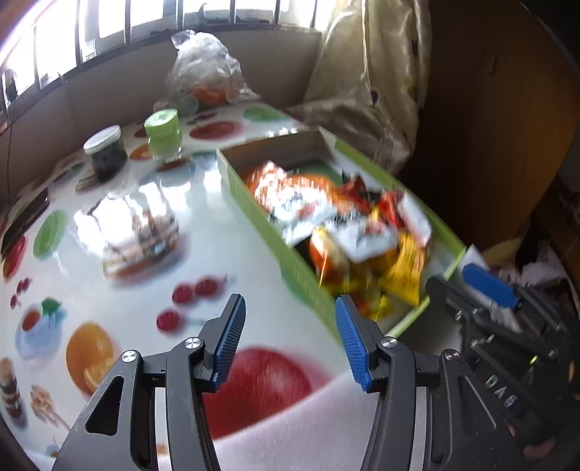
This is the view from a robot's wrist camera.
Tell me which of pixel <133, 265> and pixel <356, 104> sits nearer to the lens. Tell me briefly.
Going with pixel <133, 265>.
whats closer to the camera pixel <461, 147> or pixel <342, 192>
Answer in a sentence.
Pixel <342, 192> is the nearer one.
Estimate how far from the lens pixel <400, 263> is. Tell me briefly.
Close to 15.5 centimeters.
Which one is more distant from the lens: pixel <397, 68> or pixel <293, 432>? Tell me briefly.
pixel <397, 68>
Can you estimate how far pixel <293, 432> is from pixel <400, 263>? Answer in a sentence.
That's roughly 14.2 centimeters.
